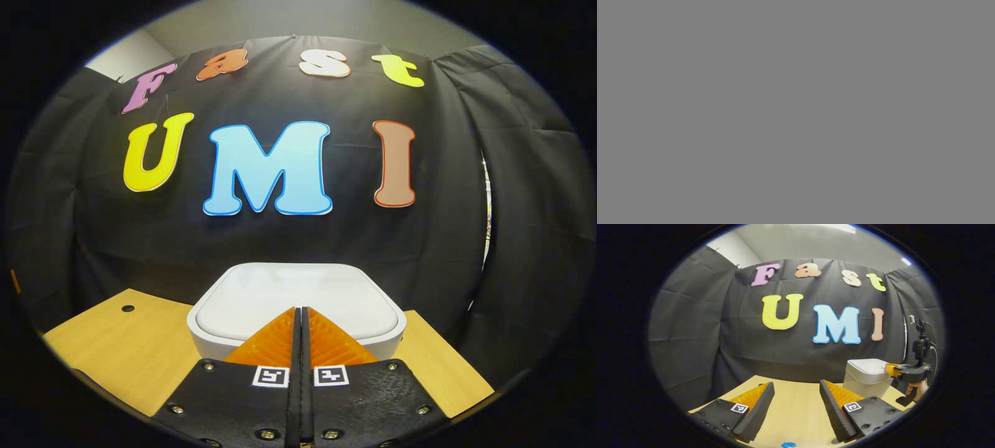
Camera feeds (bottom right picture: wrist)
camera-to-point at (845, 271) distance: 27.5in.
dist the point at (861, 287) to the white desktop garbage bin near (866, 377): 36.7in.
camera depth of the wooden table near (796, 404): 17.9in.
